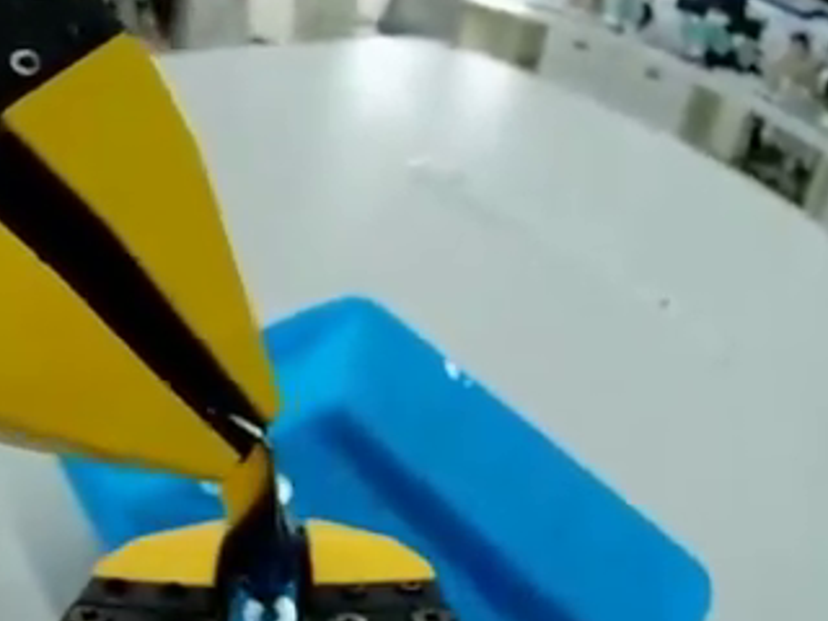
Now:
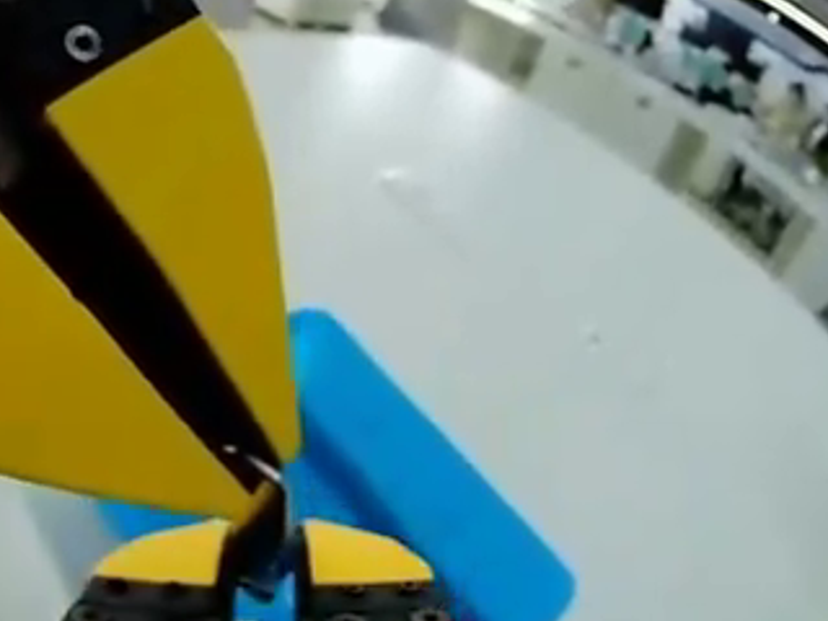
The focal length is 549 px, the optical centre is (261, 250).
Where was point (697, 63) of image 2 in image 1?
[698, 29]
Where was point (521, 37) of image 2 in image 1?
[523, 28]
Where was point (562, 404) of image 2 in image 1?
[639, 376]
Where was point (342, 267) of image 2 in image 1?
[381, 261]
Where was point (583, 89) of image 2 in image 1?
[592, 69]
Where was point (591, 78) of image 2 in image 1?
[598, 58]
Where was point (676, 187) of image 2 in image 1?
[697, 155]
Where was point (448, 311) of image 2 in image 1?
[502, 294]
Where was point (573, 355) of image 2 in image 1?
[639, 323]
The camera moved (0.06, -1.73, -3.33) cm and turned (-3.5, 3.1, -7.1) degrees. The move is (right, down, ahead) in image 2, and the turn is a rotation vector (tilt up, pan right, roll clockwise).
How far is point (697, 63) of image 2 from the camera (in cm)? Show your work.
In image 1: (698, 29)
Lens distortion: too large to triangulate
Depth by eye ≈ 321.8 cm
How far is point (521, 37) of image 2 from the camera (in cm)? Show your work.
In image 1: (523, 28)
Lens distortion: too large to triangulate
Depth by eye ≈ 258.4 cm
